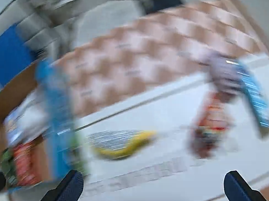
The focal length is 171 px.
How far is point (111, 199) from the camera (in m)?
0.333
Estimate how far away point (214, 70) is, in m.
0.329
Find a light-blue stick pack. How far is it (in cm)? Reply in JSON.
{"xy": [255, 99], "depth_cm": 29.6}
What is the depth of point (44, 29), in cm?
76.4
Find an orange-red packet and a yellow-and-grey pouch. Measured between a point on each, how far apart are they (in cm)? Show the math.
Orange-red packet: pixel (209, 125), depth: about 27.9 cm
Yellow-and-grey pouch: pixel (121, 143), depth: about 33.9 cm
Gap in the image plane: about 16.4 cm
Depth gap = 33.9 - 27.9 = 6.0 cm
Distance = sqrt(gap in the image plane^2 + depth gap^2) = sqrt(16.4^2 + 6.0^2) = 17.5 cm
